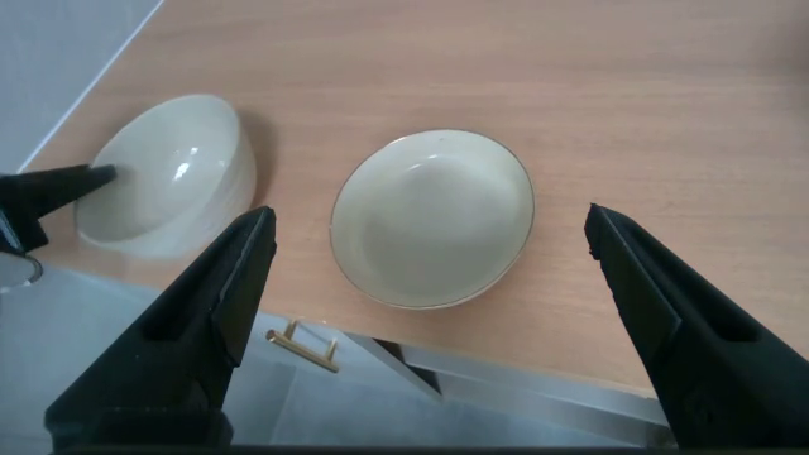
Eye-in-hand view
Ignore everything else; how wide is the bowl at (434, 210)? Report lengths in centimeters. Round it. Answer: 13 centimeters
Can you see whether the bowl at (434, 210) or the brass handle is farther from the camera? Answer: The brass handle
